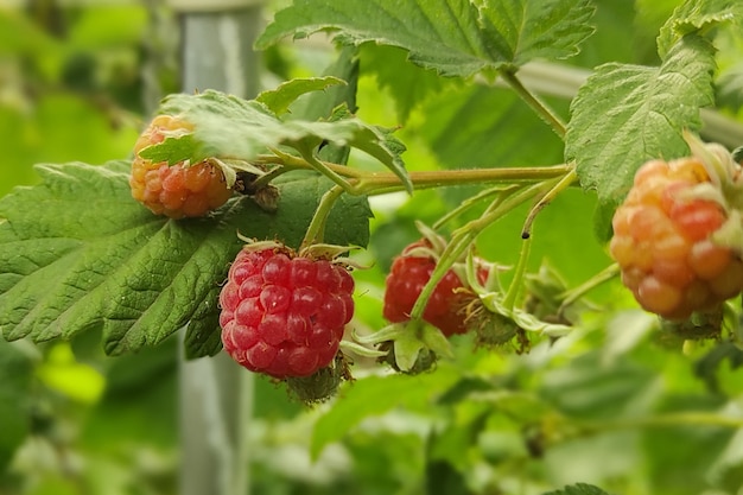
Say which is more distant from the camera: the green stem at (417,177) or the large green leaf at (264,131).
the green stem

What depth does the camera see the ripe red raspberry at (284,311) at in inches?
10 inches

